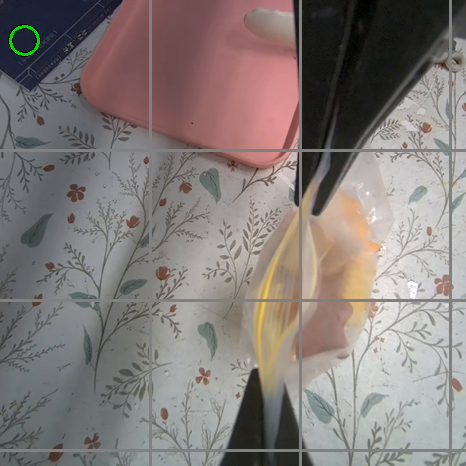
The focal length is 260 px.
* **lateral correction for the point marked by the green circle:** left: 244 mm
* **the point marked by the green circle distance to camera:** 265 mm
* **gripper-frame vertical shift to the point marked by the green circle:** up: 133 mm
